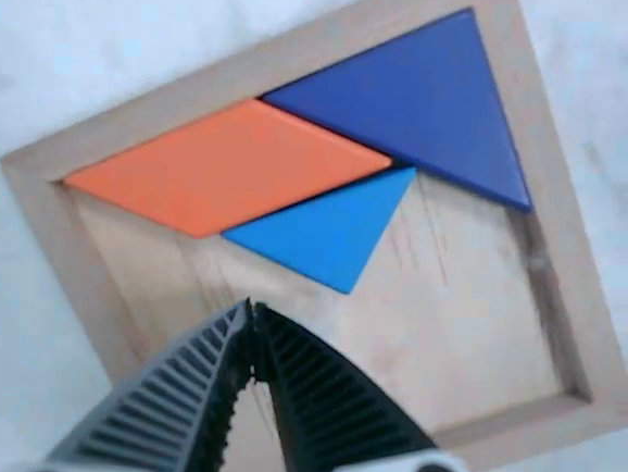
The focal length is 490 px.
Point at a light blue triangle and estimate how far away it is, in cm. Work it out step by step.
Position in the image: (330, 232)
Endpoints: (317, 197), (351, 289)
Size in the image = √((351 − 317)² + (289 − 197)²) = 98 px
Real size ≈ 2.3 cm
Distance from the camera = focal length × real size / size in the image = 490 × 2.3 / 98 = 11.5 cm
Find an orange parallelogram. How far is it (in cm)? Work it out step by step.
Position in the image: (225, 165)
Endpoints: (207, 116), (247, 221)
Size in the image = √((247 − 207)² + (221 − 116)²) = 112 px
Real size ≈ 2.5 cm
Distance from the camera = focal length × real size / size in the image = 490 × 2.5 / 112 = 10.9 cm
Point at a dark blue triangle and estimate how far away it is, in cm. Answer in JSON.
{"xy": [422, 101], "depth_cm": 10.8}
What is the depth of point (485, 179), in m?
0.112
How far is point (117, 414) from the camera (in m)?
0.089
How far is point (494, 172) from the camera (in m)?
0.111
